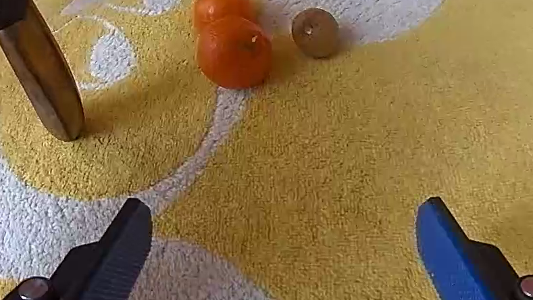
Prompt: To swap the places of the small brown fruit at (316,32) and the orange at (234,48), which way in the image must the small brown fruit at (316,32) move, left or right?
Response: left

Prompt: Which side of the orange at (234,48) is the midpoint between the small brown fruit at (316,32) and the orange at (234,48), left or right?
Response: right

